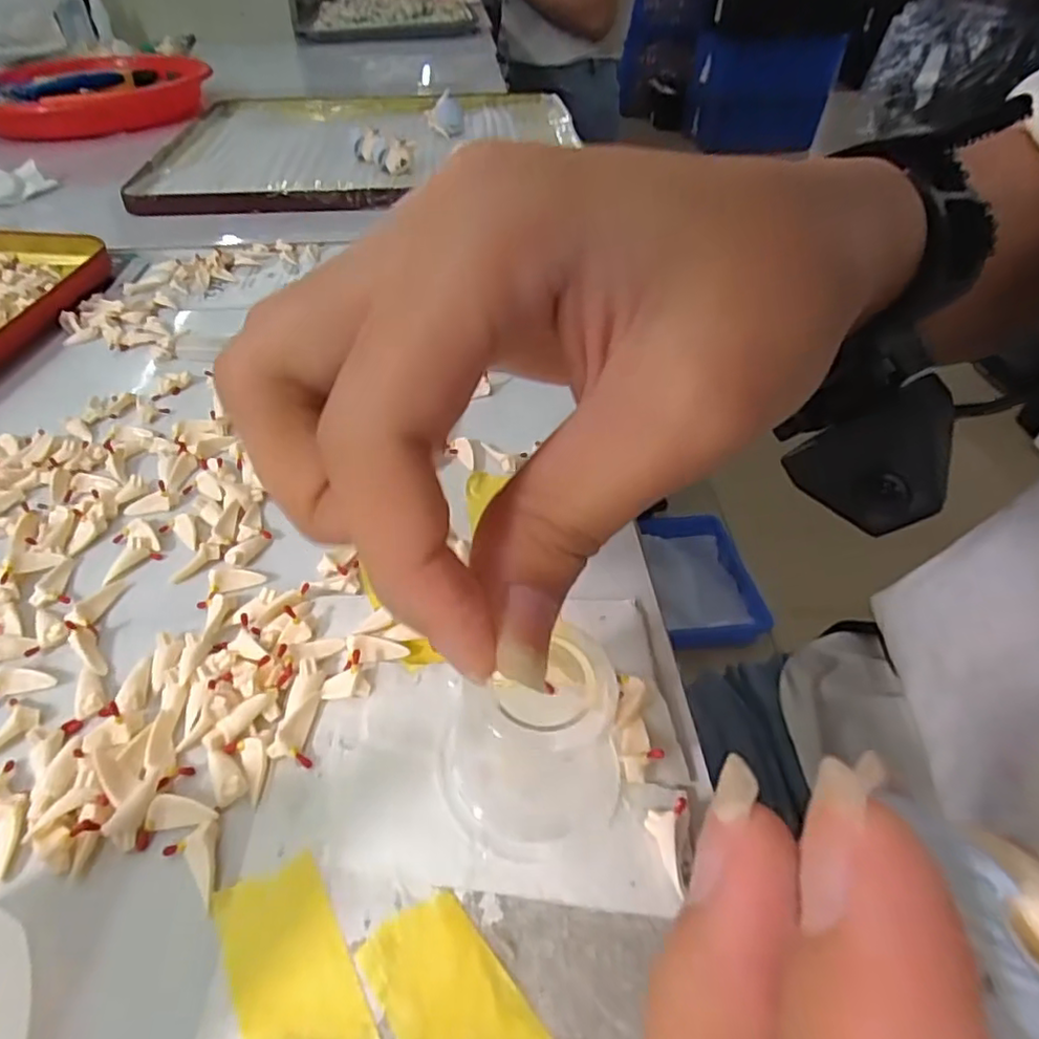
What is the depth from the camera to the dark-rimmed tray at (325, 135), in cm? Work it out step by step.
Edges: (151, 155), (579, 144)
True span across the view ≈ 32.6 cm
Span in pixels = √((579 − 151)² + (155 − 144)²) = 428 px
Focal length ≈ 640 px
Distance from the camera = focal length × true span ÷ span in pixels = 640 × 32.6 ÷ 428 = 48.7 cm
